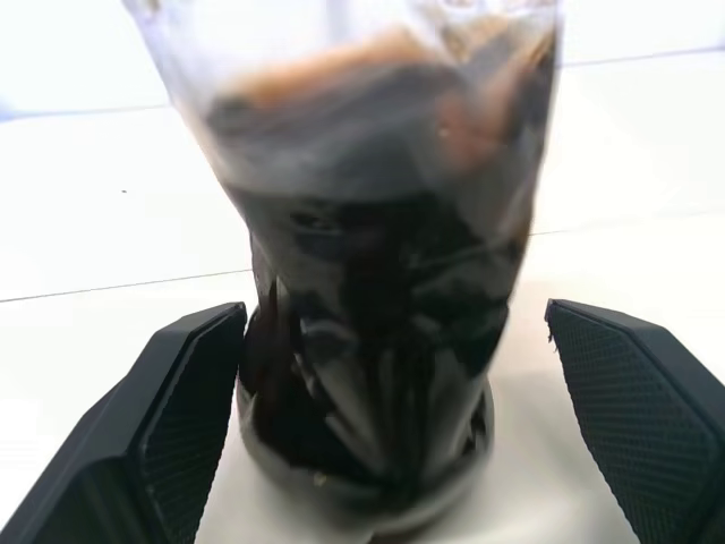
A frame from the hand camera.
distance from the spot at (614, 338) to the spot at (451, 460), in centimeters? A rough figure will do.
Around 4 centimetres

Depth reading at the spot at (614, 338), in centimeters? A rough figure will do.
Around 8 centimetres

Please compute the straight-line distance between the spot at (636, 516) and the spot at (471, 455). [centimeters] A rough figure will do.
Around 3 centimetres

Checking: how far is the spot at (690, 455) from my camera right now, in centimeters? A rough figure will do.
Around 6 centimetres

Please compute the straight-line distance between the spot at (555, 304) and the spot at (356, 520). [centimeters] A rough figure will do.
Around 6 centimetres

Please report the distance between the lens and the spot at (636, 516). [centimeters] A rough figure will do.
Around 7 centimetres

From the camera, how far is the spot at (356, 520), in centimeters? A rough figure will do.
Around 8 centimetres

